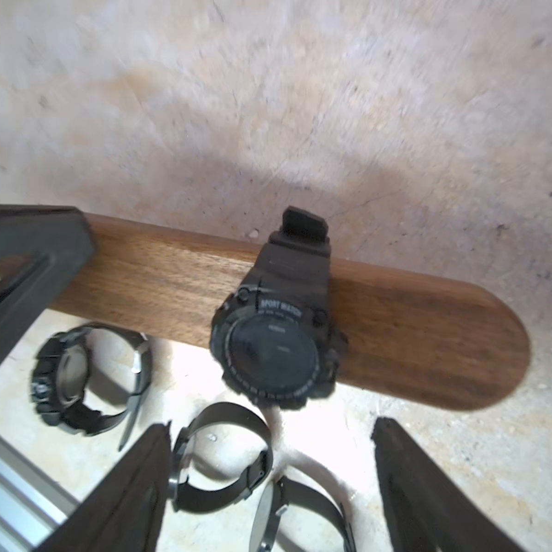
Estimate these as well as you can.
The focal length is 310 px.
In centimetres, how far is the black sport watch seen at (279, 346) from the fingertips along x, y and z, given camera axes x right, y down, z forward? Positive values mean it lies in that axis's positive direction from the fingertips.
(0.4, -2.5, 2.0)

